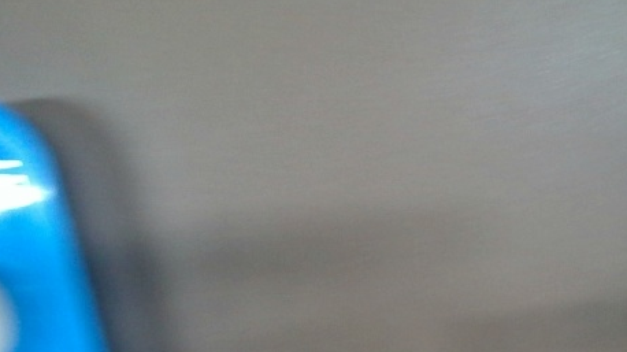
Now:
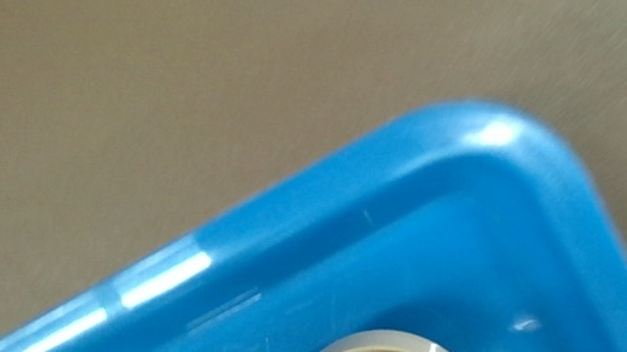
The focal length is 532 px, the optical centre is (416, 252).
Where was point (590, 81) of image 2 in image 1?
[132, 106]
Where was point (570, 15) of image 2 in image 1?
[128, 57]
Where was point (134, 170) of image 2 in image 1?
out of view
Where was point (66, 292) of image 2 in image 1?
out of view
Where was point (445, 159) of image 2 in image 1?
out of view
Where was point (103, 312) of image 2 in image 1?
out of view
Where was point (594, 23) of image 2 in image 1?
[144, 68]
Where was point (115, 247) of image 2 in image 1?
out of view
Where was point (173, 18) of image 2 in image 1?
out of view
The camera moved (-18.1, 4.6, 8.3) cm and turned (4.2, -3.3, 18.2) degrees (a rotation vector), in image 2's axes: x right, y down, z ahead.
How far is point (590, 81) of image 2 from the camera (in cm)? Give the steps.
In image 1: (132, 106)
Lens distortion: small
Without the rotation = (132, 106) rotated by (-4.2, 3.3, -18.2) degrees = (149, 237)
Parallax in x = 149 - 590 = -441 px
Pixels from centre = 149 - 416 = -267 px
Depth = (focal length · move right - pixels from centre · move ahead) / parallax = (532 · (-18.1) - (-267) · 8.3) / (-441) = (-9629.2 - (-2216.1)) / (-441) = -7413.1 / (-441) = 16.8 cm
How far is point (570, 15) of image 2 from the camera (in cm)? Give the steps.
In image 1: (128, 57)
Lens distortion: small
Without the rotation = (128, 57) rotated by (-4.2, 3.3, -18.2) degrees = (133, 194)
Parallax in x = 133 - 570 = -437 px
Pixels from centre = 133 - 416 = -283 px
Depth = (focal length · move right - pixels from centre · move ahead) / parallax = (532 · (-18.1) - (-283) · 8.3) / (-437) = (-9629.2 - (-2348.9)) / (-437) = -7280.3 / (-437) = 16.7 cm
